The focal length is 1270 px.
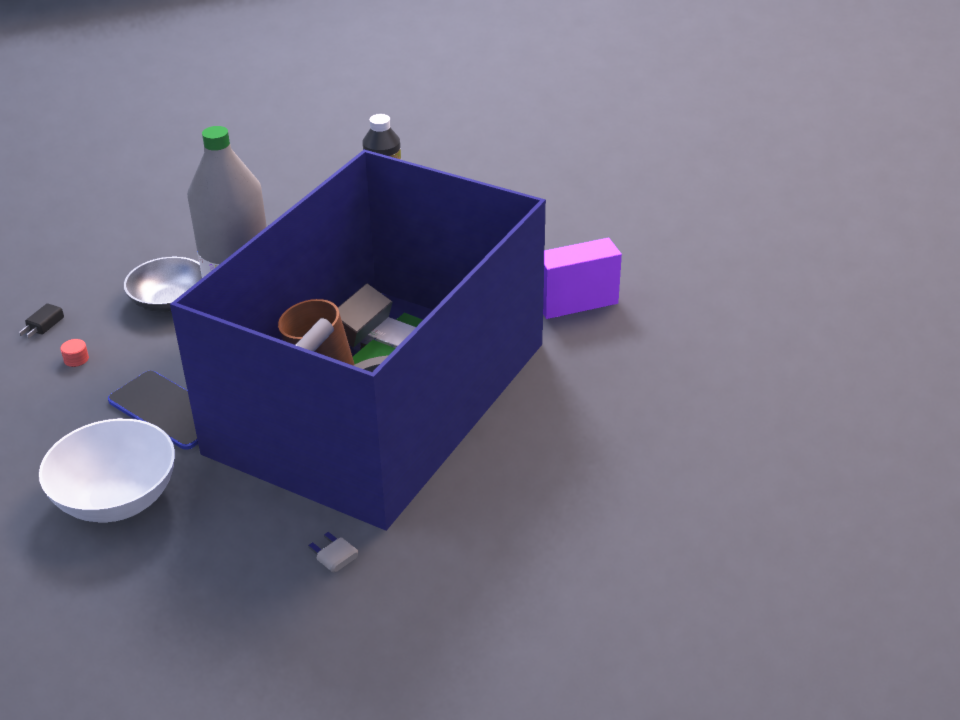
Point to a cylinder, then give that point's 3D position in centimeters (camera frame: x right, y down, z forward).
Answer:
(74, 353), at (-51.7, -0.8, 161.9)

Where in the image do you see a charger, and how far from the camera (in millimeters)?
[42, 320], 1681 millimeters

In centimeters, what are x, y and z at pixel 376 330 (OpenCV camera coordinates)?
(-13.2, -3.8, 162.2)

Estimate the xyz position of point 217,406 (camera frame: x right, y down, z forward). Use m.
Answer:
(-0.295, 0.052, 1.426)

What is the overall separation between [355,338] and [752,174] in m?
0.76

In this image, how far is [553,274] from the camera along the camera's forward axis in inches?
65.24

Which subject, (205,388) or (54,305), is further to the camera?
(54,305)

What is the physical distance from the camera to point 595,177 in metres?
1.99

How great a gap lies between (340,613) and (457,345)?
32.2cm

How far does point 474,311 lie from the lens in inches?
56.40

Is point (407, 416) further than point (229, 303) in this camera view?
No

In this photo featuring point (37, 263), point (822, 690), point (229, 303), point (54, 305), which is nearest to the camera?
point (822, 690)

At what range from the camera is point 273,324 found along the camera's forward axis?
1546 millimetres

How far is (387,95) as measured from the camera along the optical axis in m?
2.22

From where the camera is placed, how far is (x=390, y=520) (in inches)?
55.13

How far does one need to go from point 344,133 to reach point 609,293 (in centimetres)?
63.5

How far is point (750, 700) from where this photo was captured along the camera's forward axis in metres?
1.22

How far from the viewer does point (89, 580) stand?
1348 millimetres

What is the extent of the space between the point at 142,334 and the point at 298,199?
14.90 inches
